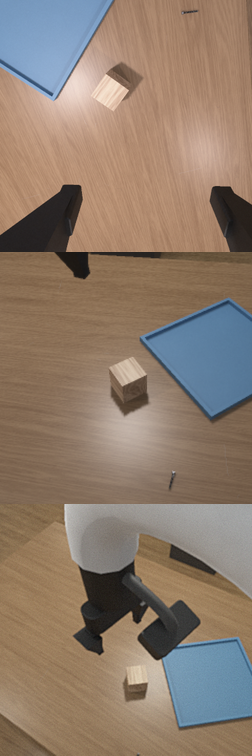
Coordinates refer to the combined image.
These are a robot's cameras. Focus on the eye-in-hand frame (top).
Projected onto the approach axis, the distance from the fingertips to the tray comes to 30.6 centimeters.
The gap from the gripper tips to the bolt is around 31.7 centimeters.
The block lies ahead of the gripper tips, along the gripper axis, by 25.1 centimeters.
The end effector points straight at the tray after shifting 18.9 centimeters to the left and 8.5 centimeters up.
